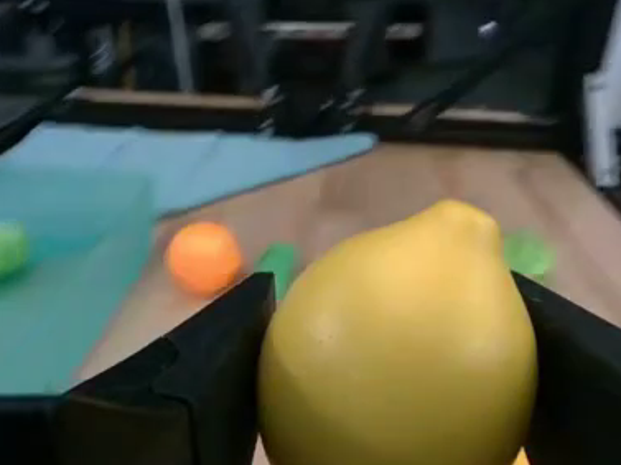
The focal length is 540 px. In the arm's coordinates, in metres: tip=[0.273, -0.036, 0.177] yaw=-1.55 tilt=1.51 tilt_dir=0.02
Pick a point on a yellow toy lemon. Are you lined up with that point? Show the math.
Yellow toy lemon: at (401, 350)
Spot straight below the gripper: below the picture
Offset right in the picture ~ -0.003 m
Offset up in the picture ~ -0.035 m (as if seen from straight overhead; perspective puts the point's pixel above the landing spot)
Picture right, in the arm's axes = (cos(yaw), sin(yaw)) = (cos(-1.55), sin(-1.55)) = (0.021, -1.000)
Picture up, in the arm's axes = (-sin(yaw), cos(yaw)) = (1.000, 0.021)
Move = offset right * picture right + offset up * picture up = -0.003 * (0.021, -1.000) + (-0.035) * (1.000, 0.021) = (-0.035, 0.002) m
Goal = tip + move = (0.273, -0.036) + (-0.035, 0.002) = (0.238, -0.034) m
Distance to move = sqrt((-0.035)**2 + 0.002**2) = 0.035 m
Lined up (within 0.02 m)? 0.035 >= 0.02, so no
